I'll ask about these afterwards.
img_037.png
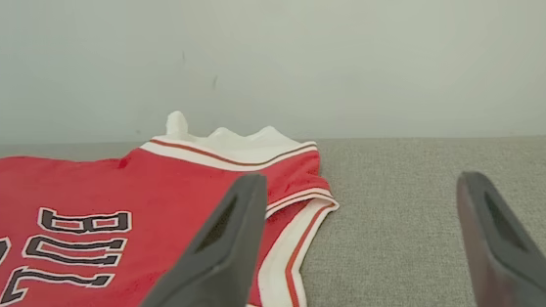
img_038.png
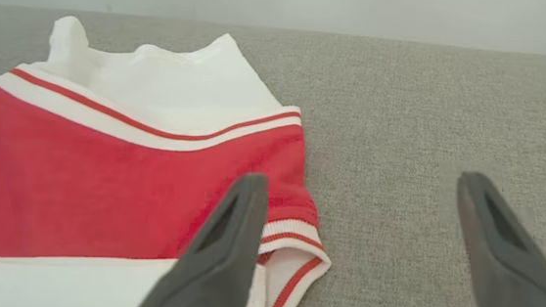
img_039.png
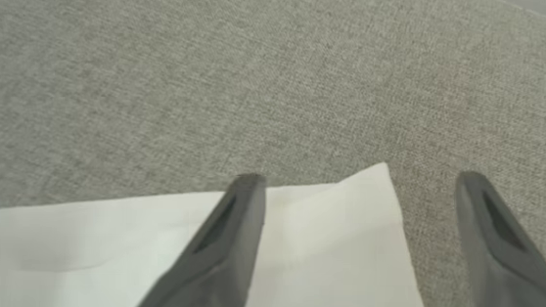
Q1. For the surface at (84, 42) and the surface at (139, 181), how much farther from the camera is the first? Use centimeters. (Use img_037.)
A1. about 24.3 centimeters

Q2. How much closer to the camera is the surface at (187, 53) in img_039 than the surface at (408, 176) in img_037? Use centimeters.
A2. 21.1 centimeters

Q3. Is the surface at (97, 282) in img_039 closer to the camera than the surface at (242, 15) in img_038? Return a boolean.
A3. true

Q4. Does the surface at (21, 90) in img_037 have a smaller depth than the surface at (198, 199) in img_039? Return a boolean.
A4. false

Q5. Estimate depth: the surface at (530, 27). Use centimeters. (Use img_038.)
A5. about 47.9 centimeters

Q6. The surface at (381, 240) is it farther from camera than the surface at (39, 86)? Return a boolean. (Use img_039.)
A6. false

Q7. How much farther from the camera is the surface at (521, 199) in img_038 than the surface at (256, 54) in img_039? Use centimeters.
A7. 4.5 centimeters

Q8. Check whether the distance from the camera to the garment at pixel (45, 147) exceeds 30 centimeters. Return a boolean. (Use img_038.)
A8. false

